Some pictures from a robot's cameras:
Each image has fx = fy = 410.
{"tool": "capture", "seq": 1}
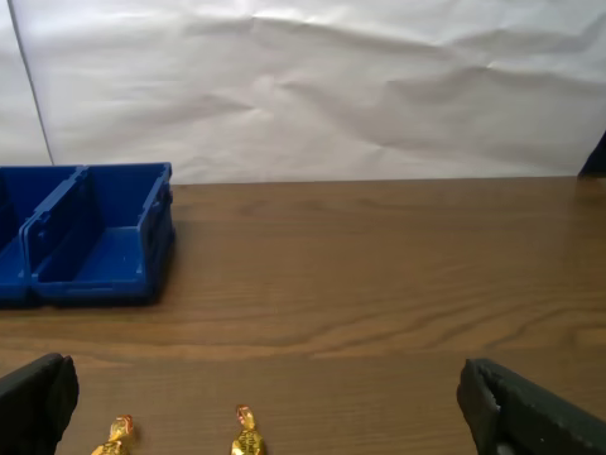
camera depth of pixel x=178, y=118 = 56 centimetres.
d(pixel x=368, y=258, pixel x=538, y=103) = 37 centimetres.
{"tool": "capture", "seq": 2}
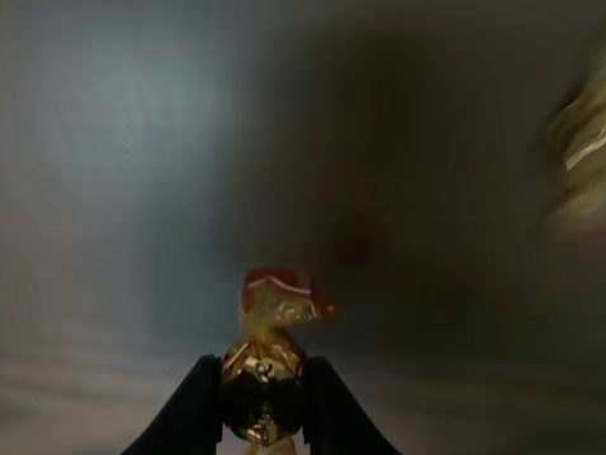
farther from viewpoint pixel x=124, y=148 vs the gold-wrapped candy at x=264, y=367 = Pixel x=124, y=148.
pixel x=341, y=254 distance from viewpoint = 12 centimetres.
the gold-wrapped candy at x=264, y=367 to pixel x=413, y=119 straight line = 7 centimetres.
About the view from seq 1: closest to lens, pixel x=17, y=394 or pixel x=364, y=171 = Pixel x=17, y=394.
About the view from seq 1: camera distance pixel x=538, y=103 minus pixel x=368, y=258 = 16 centimetres.
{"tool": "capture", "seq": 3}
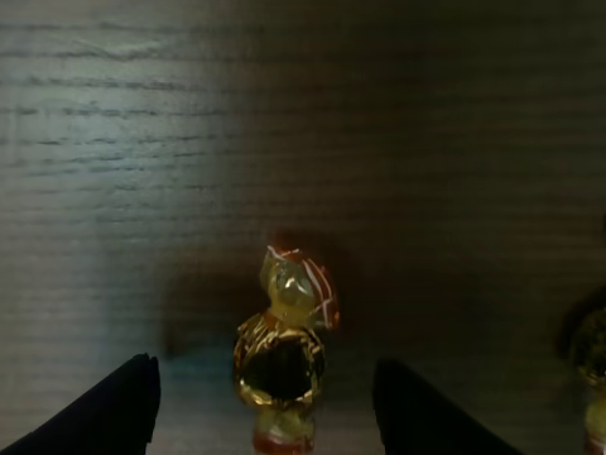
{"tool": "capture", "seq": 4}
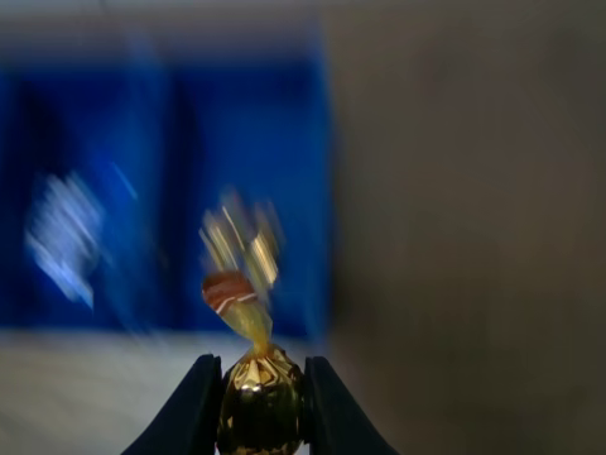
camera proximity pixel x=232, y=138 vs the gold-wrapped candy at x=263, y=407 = The gold-wrapped candy at x=263, y=407.
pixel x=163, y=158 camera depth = 23 centimetres.
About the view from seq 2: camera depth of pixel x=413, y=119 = 11 centimetres.
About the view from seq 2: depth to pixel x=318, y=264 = 12 centimetres.
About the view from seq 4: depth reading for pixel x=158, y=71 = 23 centimetres.
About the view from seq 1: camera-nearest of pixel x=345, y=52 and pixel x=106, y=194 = Pixel x=106, y=194.
